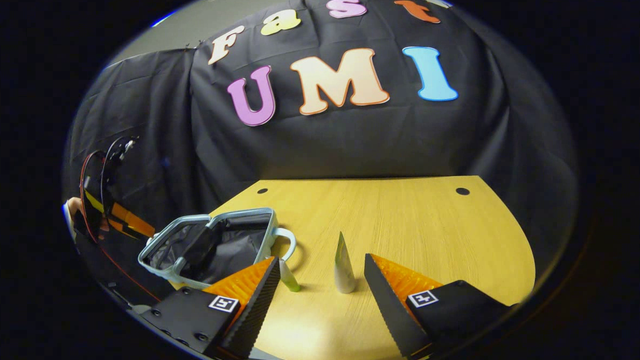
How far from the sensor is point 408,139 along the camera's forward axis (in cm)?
59.2

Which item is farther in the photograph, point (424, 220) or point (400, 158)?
point (400, 158)

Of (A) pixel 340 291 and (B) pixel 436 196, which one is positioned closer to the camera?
(A) pixel 340 291

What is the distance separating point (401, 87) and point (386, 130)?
0.700 feet

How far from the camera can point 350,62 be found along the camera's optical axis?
1.751 feet

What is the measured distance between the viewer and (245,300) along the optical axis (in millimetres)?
72

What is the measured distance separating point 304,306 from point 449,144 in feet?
2.472

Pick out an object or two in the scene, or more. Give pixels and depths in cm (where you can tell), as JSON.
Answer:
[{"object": "white tube", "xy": [343, 265]}, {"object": "suitcase", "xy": [212, 243], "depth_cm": 39.2}, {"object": "wooden table", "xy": [406, 228], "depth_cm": 38.1}, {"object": "green-tipped tube", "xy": [288, 276], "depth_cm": 24.3}]

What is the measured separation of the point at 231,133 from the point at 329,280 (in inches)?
33.78

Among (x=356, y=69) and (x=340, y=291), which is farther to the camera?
(x=356, y=69)

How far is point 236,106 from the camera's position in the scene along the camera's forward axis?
0.721 metres

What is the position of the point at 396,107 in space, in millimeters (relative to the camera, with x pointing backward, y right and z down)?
(-556, 289, -312)

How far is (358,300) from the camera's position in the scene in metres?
0.225

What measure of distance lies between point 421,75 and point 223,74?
0.962m

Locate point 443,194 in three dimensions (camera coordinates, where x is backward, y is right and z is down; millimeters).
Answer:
(-469, 409, 53)

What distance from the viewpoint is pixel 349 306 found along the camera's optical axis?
0.703 ft

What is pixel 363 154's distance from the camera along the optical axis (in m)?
0.669

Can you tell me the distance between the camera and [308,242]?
0.408 metres
